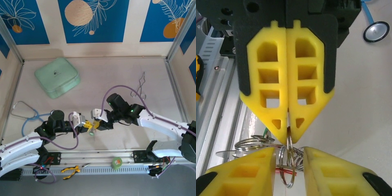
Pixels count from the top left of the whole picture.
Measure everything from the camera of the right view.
The gap from the gripper tips to the flat silver key blade at (228, 153) is around 18.2 cm.
